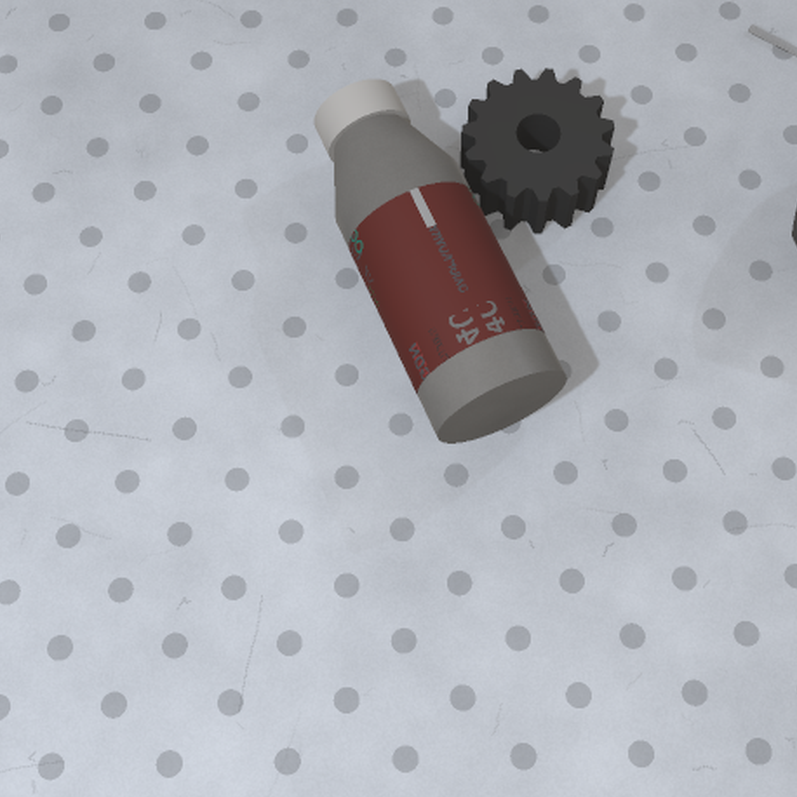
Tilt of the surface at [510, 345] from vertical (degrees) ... 73
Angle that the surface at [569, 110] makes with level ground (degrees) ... 0
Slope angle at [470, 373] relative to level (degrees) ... 22
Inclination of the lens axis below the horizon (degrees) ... 70
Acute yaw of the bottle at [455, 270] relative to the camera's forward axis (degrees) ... 20
